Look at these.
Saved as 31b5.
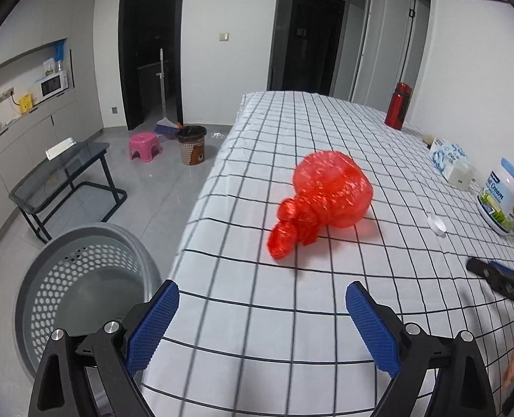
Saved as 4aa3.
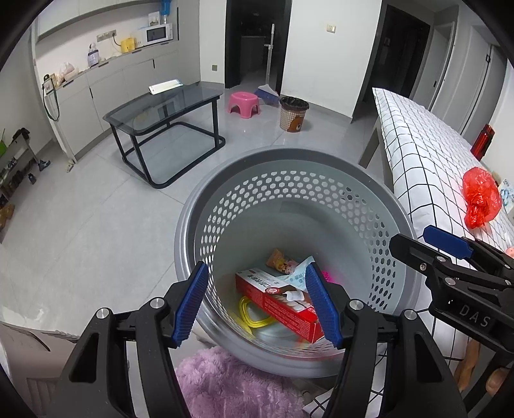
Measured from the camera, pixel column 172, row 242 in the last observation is 94cm away.
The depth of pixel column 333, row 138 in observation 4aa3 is 166cm.
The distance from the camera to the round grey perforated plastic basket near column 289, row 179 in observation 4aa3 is 29cm.
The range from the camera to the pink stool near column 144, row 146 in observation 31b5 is 168cm.
